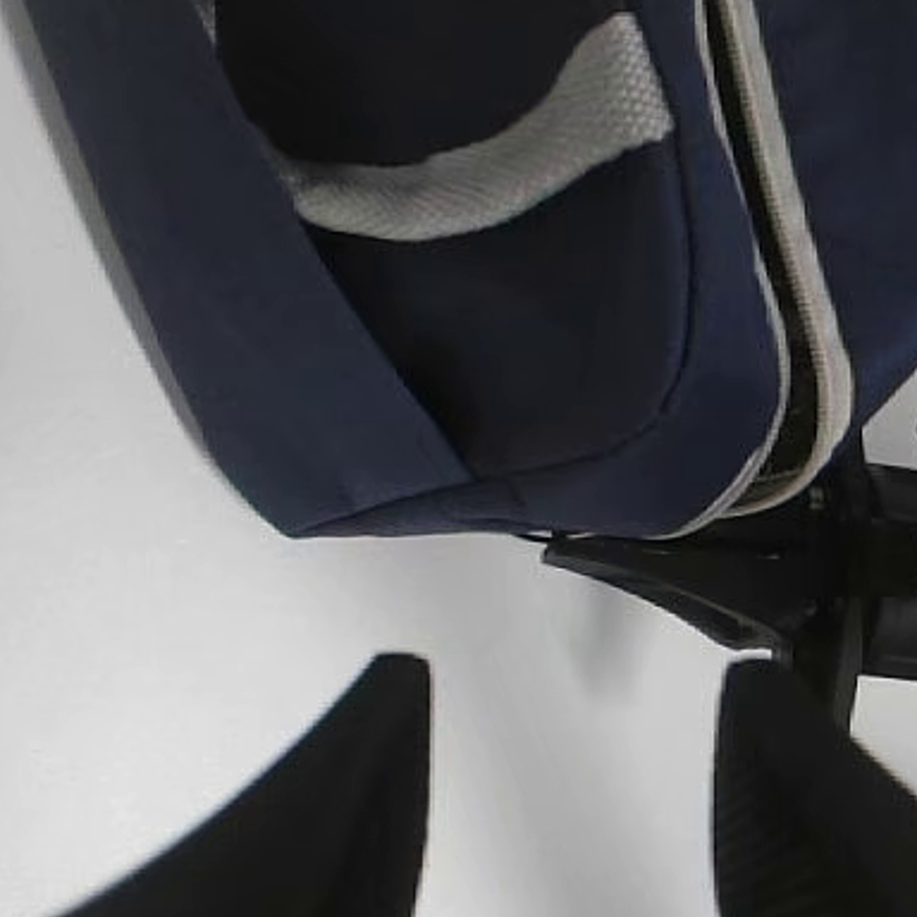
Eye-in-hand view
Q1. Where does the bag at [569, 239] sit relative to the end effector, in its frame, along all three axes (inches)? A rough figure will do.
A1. left: 0; up: 2; forward: 4

